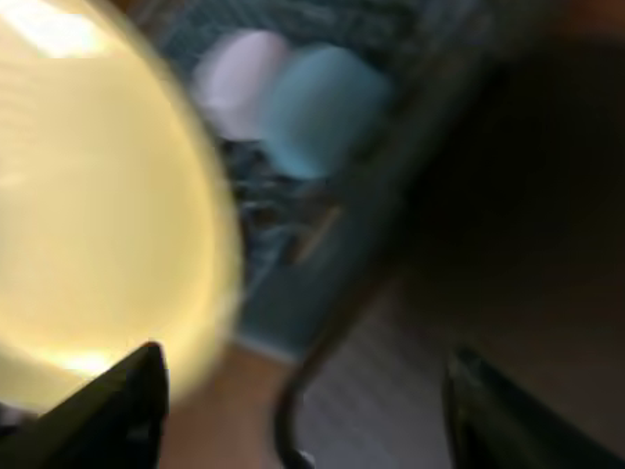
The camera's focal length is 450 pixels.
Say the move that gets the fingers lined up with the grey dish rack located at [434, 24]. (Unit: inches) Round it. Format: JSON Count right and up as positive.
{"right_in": 4, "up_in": 3}
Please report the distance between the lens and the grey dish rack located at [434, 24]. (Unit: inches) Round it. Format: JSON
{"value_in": 13}
